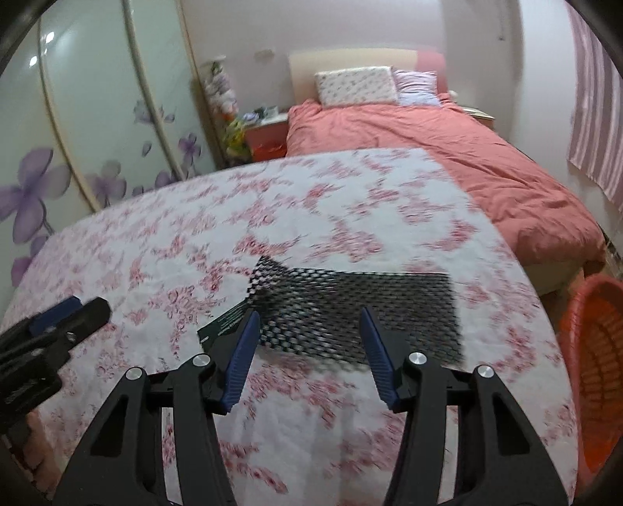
Of the spot at (506, 335) and the spot at (166, 329), which lies nearer to the camera?
spot at (506, 335)
The spot at (336, 81): less than 4 m from camera?
yes
Between the green paper label located at (224, 325) and the spot at (231, 296), what's closest to the camera?
green paper label located at (224, 325)
What depth would a depth sensor at the camera report for the floral tablecloth located at (273, 202), in metres? Roughly is fine. Just the number.
0.29
Can you measure the green paper label located at (224, 325) to the floral tablecloth located at (273, 202), in metres? Roughly is fine. Just the number.
0.17
What's the depth of the spot at (159, 153) in this frame, in metres? Roughly is fine. Just the number.
1.30
How far away from the viewer does the spot at (433, 137) sit, in metres? Roughly is fine. Just the number.
1.10
